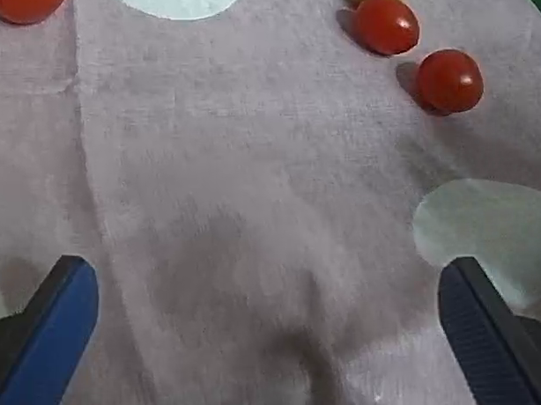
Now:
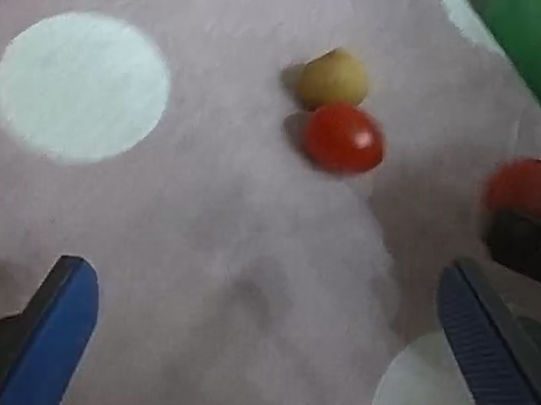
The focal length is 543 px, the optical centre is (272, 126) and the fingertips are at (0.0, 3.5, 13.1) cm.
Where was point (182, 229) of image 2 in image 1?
[254, 76]
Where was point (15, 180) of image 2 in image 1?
[116, 29]
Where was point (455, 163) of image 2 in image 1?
[477, 51]
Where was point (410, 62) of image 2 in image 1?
out of view
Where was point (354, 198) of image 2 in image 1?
[393, 71]
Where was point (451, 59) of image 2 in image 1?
out of view
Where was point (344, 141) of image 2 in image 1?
[387, 23]
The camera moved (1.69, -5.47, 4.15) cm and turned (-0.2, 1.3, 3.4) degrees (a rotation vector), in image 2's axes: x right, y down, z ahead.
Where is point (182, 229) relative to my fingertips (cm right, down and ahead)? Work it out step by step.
In image 1: (254, 76)
Lens distortion: small
Corrected for the turn = (254, 76) rotated by (0.2, -1.3, -3.4) degrees = (239, 76)
Parallax in y = 76 - 229 = -153 px
Pixels from centre = 76 - 126 = -50 px
Depth = (focal length * move down - pixels from centre * move ahead) / parallax = (543 * (-5.47) - (-50) * 4.15) / (-153) = (-2970.21 - (-207.5)) / (-153) = -2762.71 / (-153) = 18.1 cm
Right of the camera = (x - centre x) * depth / focal length = (182 - 272) * 18.1 / 543 = -3.0 cm
Down from the camera = (y - centre y) * depth / focal length = (229 - 126) * 18.1 / 543 = 3.4 cm
Offset = (right, down, depth) - fingertips = (-3.0, 3.4, 18.1) - (0.0, 3.5, 13.1) = (-3.0, -0.1, 5.0) cm
If I closed now, would that point be between the fingertips? no
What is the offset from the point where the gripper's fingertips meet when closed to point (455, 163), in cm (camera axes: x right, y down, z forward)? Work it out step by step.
In image 1: (477, 51)
Lens distortion: significant, but it mostly cancels in the depth
Corrected for the turn = (477, 51) rotated by (0.2, -1.3, -3.4) degrees = (458, 38)
Parallax in y = 38 - 163 = -125 px
Pixels from centre = 38 - 126 = -88 px
Depth = (focal length * move down - pixels from centre * move ahead) / parallax = (543 * (-5.47) - (-88) * 4.15) / (-125) = (-2970.21 - (-365.2)) / (-125) = -2605.01 / (-125) = 20.8 cm
Right of the camera ≈ 7.3 cm
Down from the camera ≈ 1.5 cm
Offset = (right, down, depth) - fingertips = (7.3, 1.5, 20.8) - (0.0, 3.5, 13.1) = (7.3, -2.0, 7.7) cm
If I closed now, would that point be between the fingertips? no
